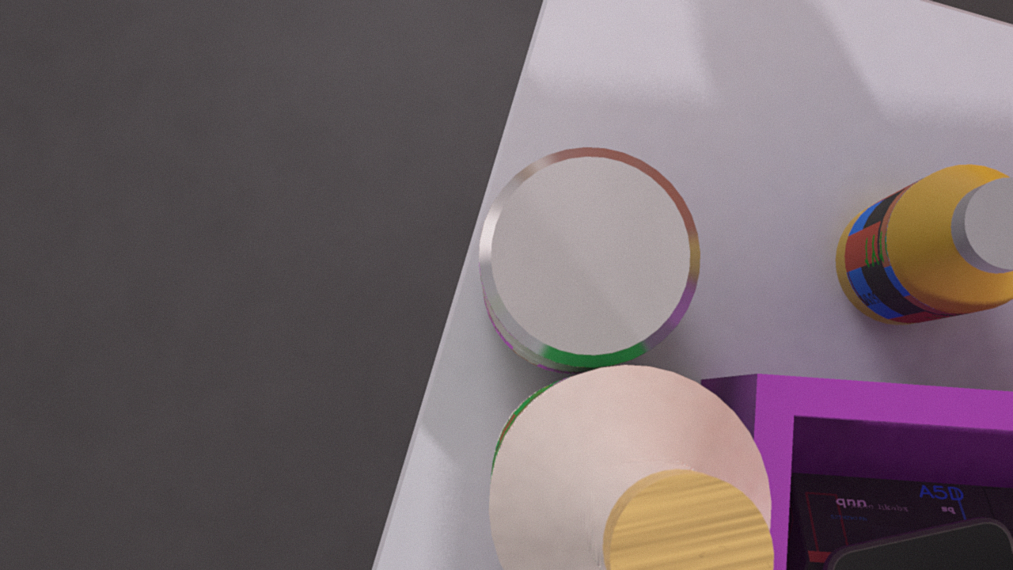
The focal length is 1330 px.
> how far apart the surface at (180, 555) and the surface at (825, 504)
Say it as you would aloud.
seventy-eight centimetres
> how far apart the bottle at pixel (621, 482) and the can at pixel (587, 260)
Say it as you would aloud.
seventeen centimetres
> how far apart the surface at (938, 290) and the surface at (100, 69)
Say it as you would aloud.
ninety-one centimetres
